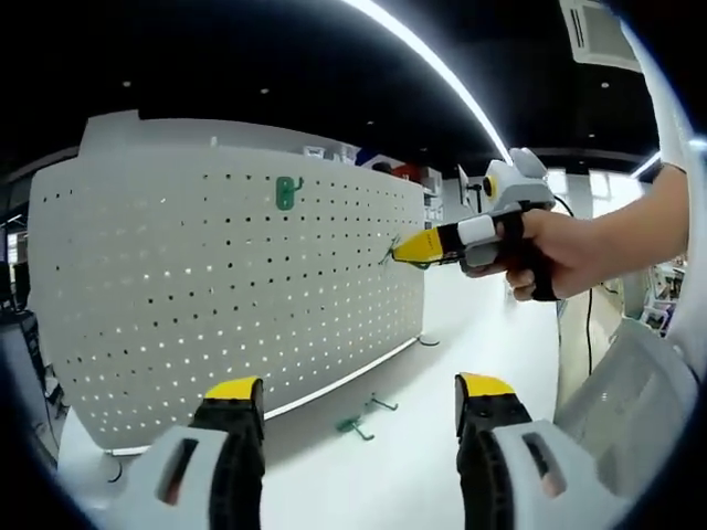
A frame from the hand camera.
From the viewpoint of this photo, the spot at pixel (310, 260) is 12.6 in away.
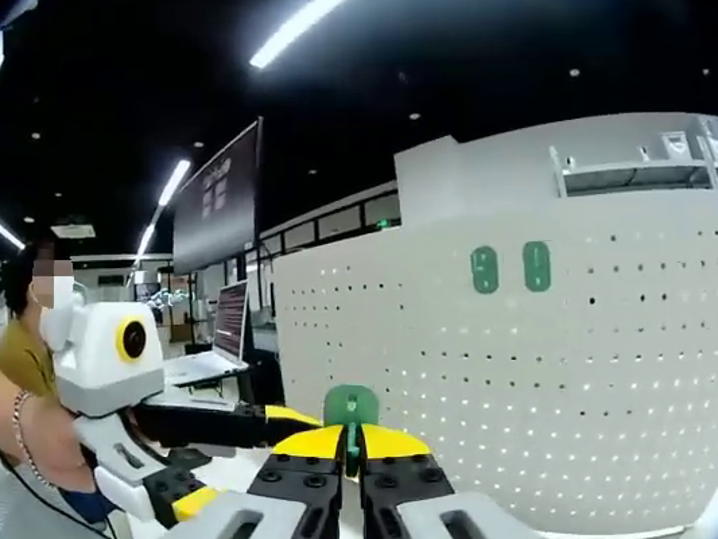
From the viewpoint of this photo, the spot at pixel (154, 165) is 100.7 in away.
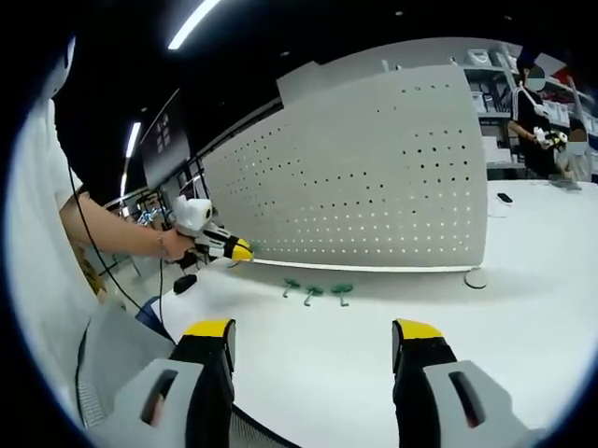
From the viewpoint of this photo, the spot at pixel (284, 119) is 14.1 in away.
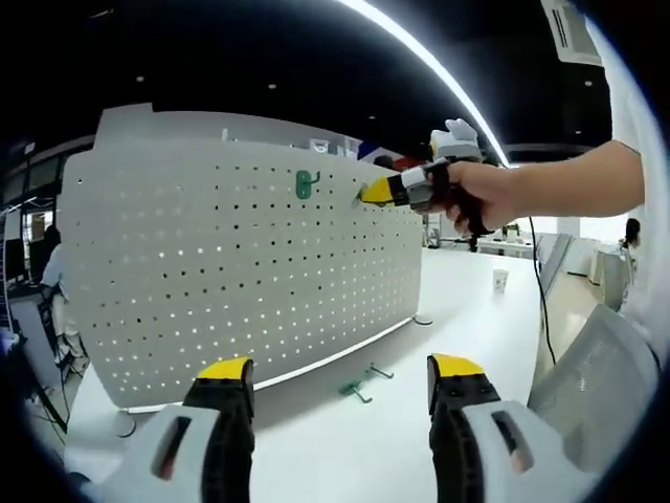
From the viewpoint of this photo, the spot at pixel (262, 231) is 11.3 in away.
